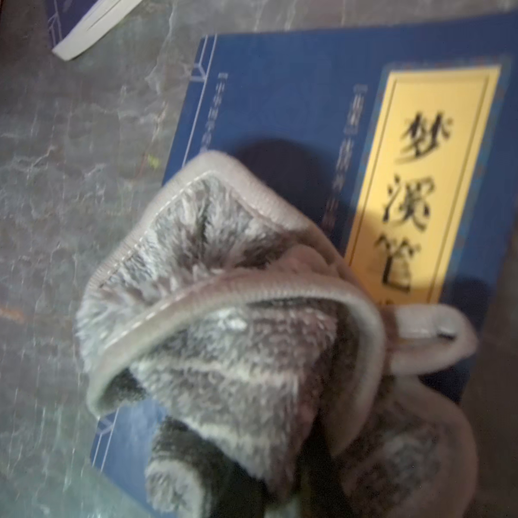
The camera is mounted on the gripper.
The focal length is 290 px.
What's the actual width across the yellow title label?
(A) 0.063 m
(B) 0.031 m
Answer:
(B) 0.031 m
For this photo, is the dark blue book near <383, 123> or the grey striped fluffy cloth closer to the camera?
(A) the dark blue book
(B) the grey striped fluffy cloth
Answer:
(B) the grey striped fluffy cloth
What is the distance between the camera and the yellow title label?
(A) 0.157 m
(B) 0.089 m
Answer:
(B) 0.089 m
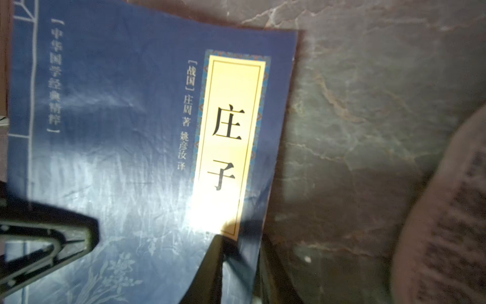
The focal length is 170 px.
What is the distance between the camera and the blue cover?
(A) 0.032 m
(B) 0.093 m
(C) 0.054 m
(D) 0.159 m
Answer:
(B) 0.093 m
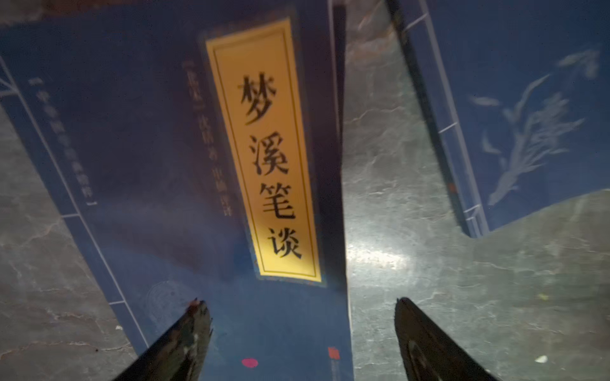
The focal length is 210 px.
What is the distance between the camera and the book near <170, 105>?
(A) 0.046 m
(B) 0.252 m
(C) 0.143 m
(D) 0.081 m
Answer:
(D) 0.081 m
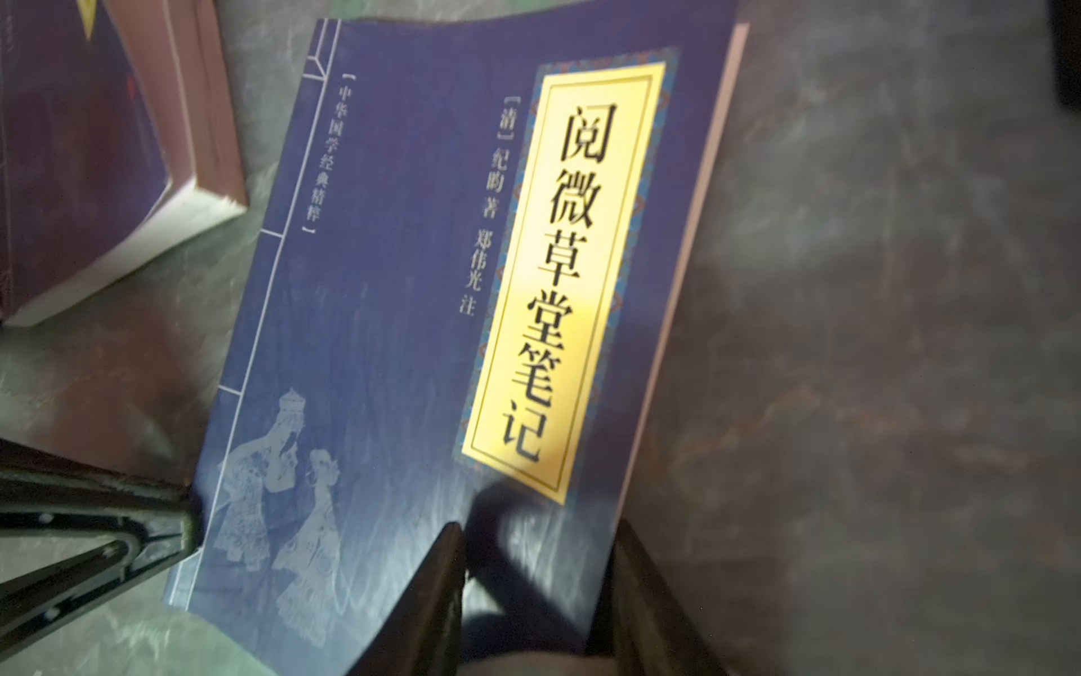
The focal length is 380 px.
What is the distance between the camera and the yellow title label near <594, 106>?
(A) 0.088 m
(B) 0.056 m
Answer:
(A) 0.088 m
